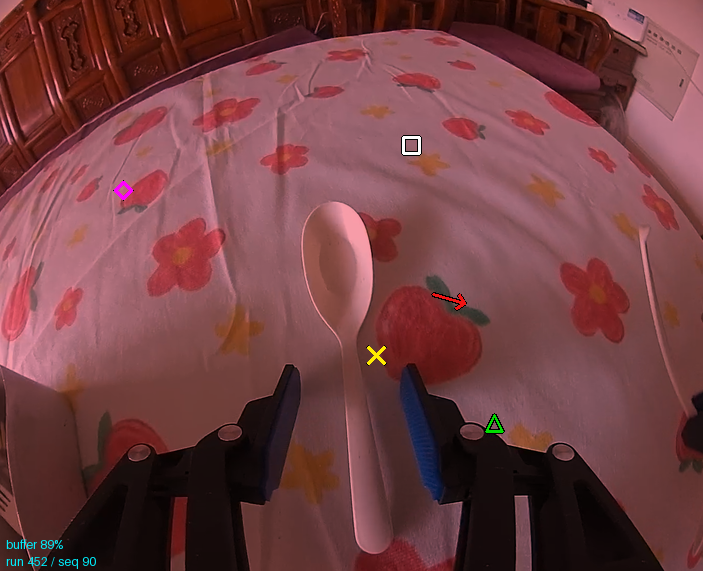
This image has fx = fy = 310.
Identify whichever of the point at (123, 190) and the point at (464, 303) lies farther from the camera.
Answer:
The point at (123, 190).
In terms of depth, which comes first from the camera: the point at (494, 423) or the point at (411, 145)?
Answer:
I'd say the point at (494, 423).
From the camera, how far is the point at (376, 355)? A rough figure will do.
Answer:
I'd estimate 5 inches.
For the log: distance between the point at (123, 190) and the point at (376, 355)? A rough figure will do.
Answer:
The distance is about 10 inches.
